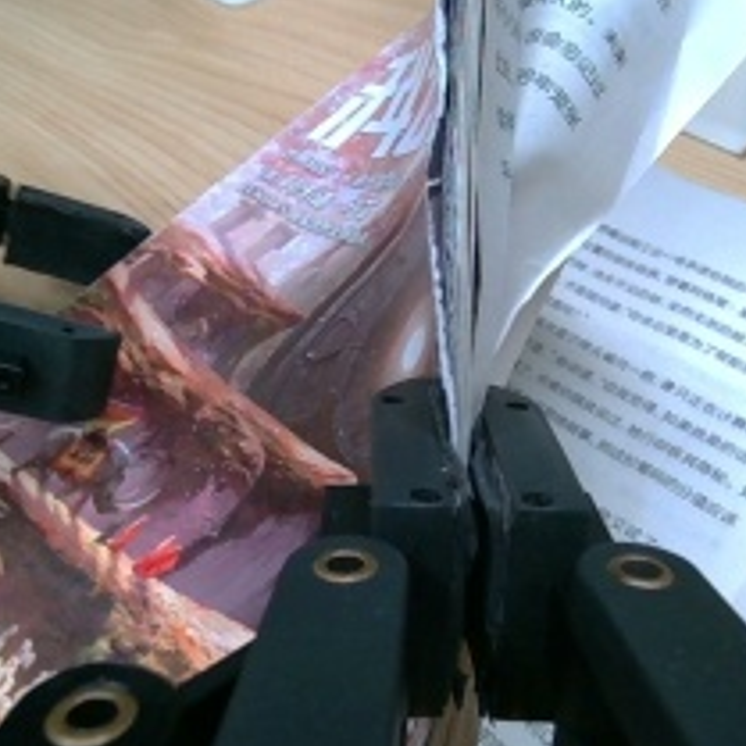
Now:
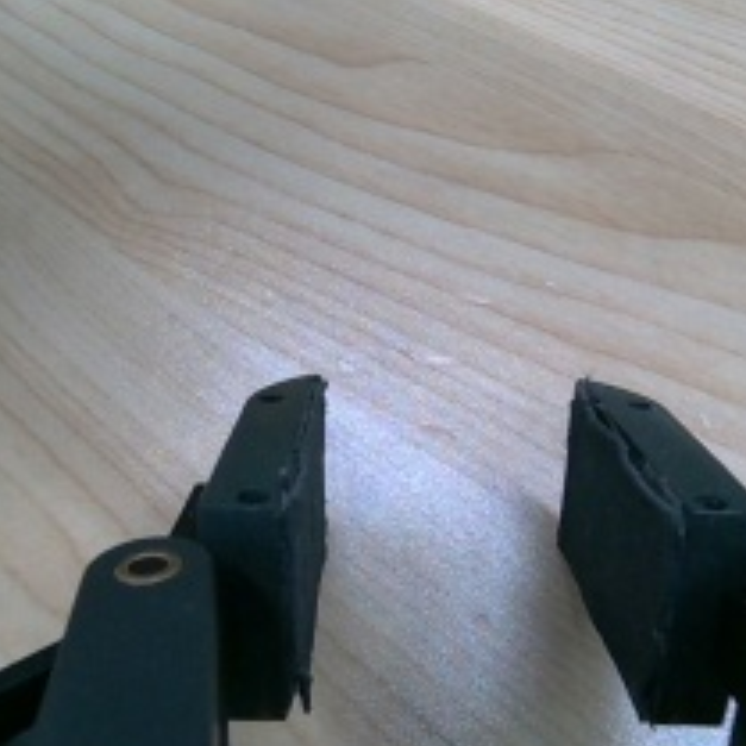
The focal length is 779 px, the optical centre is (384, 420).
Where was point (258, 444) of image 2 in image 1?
on the gripper
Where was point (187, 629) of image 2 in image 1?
on the gripper
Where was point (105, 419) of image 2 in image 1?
hidden
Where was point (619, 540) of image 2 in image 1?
on the gripper
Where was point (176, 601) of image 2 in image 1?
on the gripper
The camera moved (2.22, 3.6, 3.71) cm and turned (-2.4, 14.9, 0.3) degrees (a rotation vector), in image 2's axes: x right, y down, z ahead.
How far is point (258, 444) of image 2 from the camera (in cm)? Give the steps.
In image 1: it moves with the camera, so can't triangulate
Depth by eye ≈ 8.0 cm
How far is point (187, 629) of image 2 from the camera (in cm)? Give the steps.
In image 1: it moves with the camera, so can't triangulate
Depth by eye ≈ 5.8 cm
